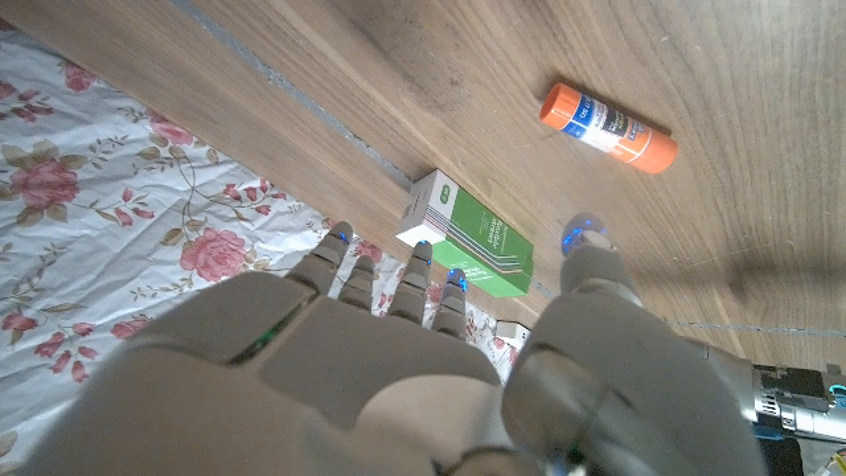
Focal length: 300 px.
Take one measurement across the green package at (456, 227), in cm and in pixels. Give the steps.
Real size ≈ 20.4 cm
Opposite edges: (409, 199), (533, 273)
Size in the image = √((533 − 409)² + (273 − 199)²) = 144 px
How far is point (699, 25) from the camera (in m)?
0.171
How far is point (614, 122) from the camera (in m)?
0.217
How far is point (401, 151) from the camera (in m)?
0.345
